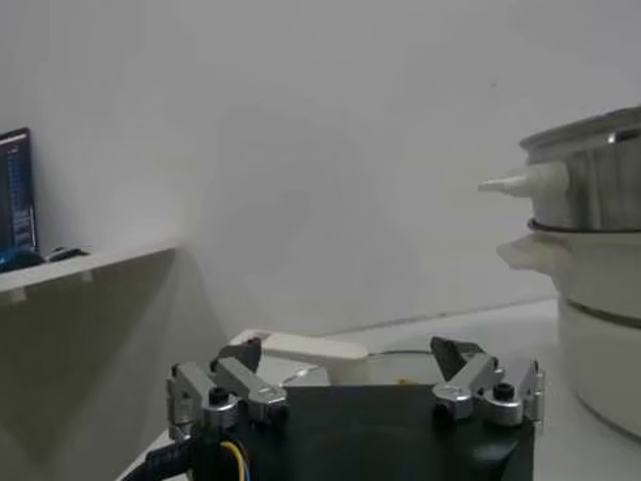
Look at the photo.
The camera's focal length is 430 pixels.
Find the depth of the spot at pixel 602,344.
About 0.284 meters.
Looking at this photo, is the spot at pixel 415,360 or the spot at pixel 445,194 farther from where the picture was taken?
The spot at pixel 445,194.
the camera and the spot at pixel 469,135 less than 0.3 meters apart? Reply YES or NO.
NO.
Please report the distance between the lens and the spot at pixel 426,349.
About 0.550 meters.
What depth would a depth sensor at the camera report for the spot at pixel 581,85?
About 0.593 meters.
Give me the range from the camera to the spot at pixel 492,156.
About 0.626 meters.
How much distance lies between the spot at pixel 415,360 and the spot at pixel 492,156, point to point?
About 0.319 meters.
